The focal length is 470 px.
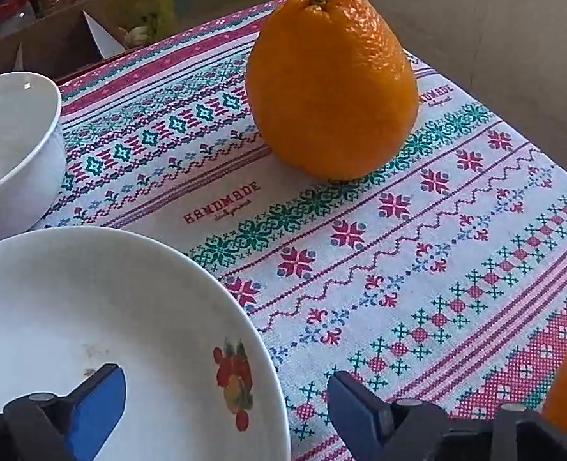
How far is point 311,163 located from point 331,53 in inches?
2.23

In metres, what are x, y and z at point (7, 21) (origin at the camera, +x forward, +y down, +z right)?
(1.135, -0.639, -0.786)

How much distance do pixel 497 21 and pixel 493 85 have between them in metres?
0.144

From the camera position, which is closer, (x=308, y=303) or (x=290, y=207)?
(x=308, y=303)

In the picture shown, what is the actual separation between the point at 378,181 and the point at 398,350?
90 millimetres

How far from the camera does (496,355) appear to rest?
0.585ft

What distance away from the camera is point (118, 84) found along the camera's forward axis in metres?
0.300

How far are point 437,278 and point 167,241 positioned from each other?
12.4cm

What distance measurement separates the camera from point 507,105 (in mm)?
902

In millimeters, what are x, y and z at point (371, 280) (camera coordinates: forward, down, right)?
(203, 21, 38)

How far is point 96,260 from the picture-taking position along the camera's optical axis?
18.1 centimetres

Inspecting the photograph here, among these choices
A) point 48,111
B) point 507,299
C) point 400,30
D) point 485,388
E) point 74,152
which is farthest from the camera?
point 400,30

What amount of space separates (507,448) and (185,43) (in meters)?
0.327

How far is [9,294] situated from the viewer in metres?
0.181

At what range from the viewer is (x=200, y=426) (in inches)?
6.33

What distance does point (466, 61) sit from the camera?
942 mm

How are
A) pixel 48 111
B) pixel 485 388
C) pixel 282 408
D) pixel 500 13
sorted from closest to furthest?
pixel 282 408 < pixel 485 388 < pixel 48 111 < pixel 500 13

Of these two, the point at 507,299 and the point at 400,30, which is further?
the point at 400,30

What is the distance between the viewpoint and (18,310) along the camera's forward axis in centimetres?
18.3

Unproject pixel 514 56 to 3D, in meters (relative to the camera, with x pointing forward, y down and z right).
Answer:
(0.820, -0.346, 0.462)

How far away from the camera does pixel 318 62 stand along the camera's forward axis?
183 millimetres

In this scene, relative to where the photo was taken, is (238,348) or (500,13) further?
(500,13)

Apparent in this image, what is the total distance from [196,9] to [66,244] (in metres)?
1.546
